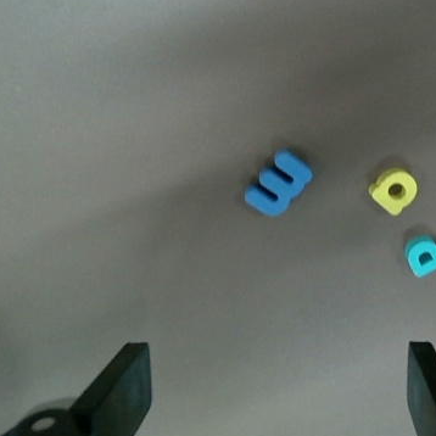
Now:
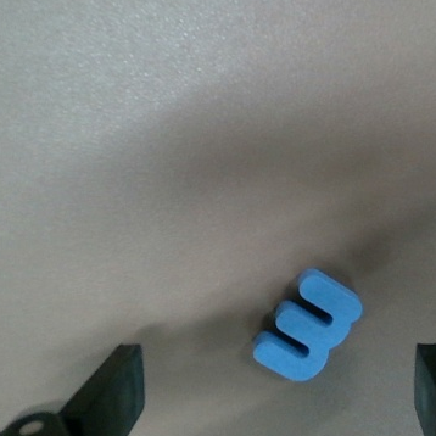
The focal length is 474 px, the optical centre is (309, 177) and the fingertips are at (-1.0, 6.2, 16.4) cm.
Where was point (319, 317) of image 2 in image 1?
[286, 179]
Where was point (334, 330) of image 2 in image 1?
[294, 187]
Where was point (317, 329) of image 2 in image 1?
[284, 186]
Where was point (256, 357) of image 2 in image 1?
[245, 200]
